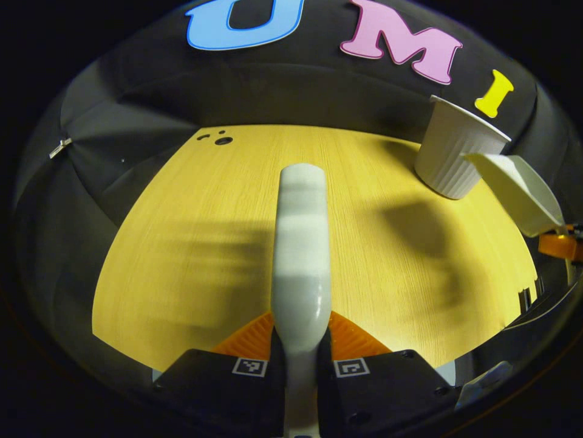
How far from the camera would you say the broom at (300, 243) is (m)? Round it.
0.12 meters
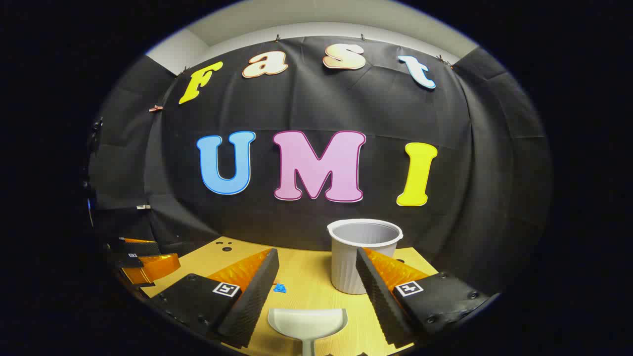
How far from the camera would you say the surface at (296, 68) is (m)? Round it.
0.58 meters
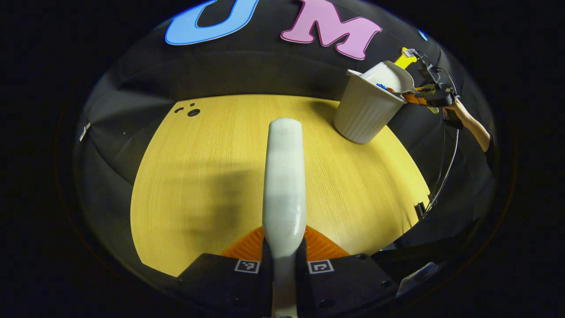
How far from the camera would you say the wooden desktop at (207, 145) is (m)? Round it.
0.37 meters
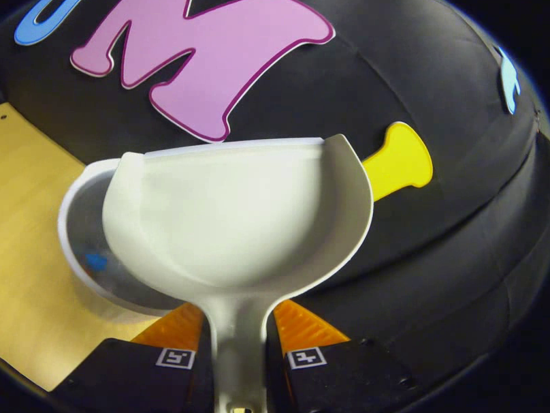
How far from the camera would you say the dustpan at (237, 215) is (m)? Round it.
0.16 meters
